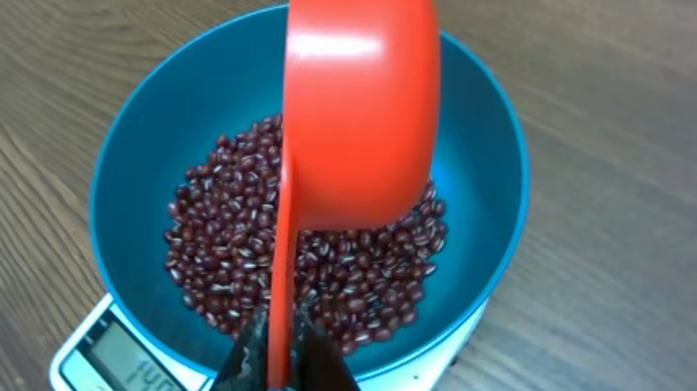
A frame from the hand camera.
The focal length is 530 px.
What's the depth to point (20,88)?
Somewhere near 370mm.
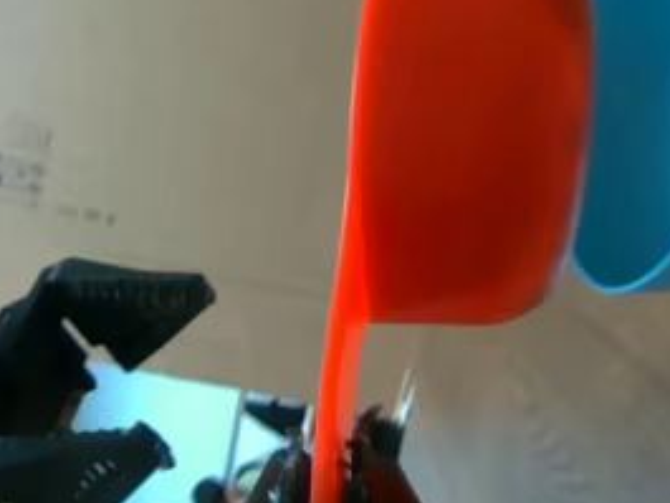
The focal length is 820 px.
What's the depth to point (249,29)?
Somewhere near 1055mm.
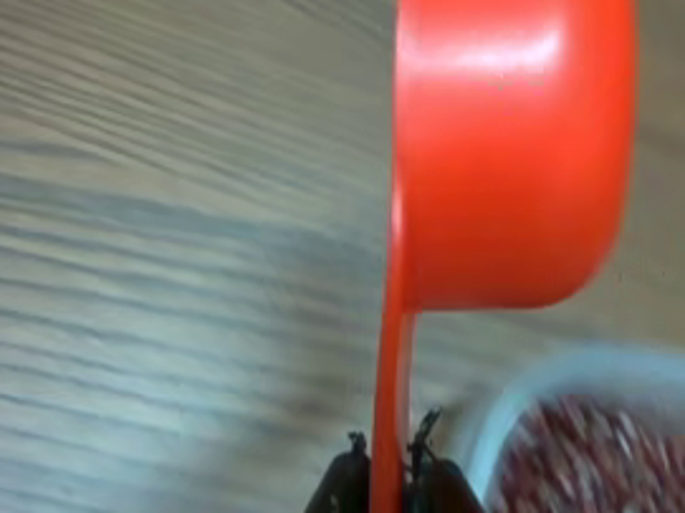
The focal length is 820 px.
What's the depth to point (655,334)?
Somewhere near 296mm.
